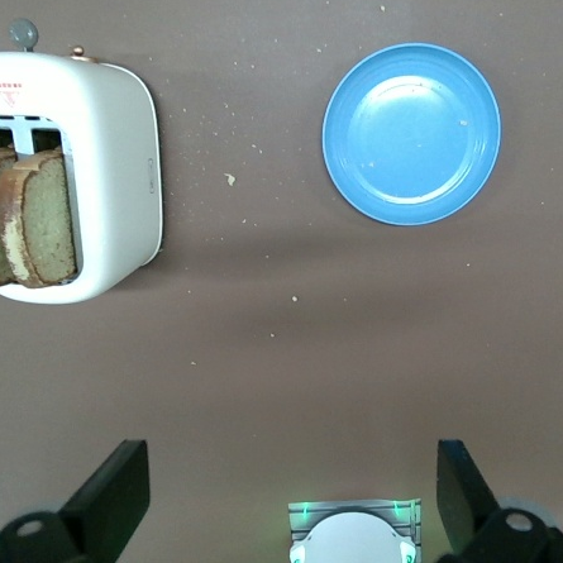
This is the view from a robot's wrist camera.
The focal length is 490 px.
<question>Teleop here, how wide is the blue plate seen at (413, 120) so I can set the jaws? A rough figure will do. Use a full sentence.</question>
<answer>The true width of the blue plate seen at (413, 120) is 20 centimetres.</answer>
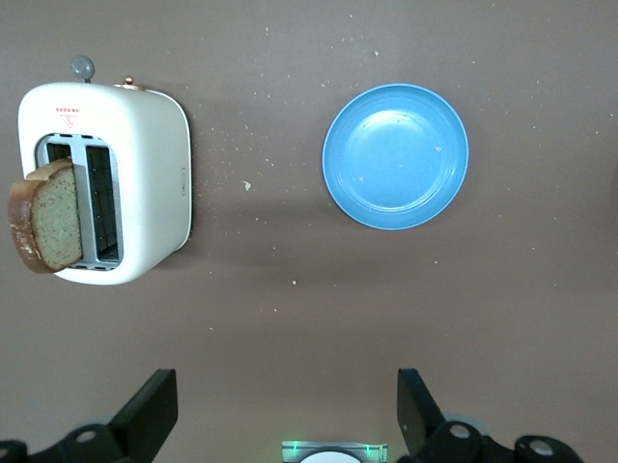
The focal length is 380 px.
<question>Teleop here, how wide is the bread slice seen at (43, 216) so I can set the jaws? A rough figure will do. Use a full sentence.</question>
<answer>The true width of the bread slice seen at (43, 216) is 7 centimetres.</answer>
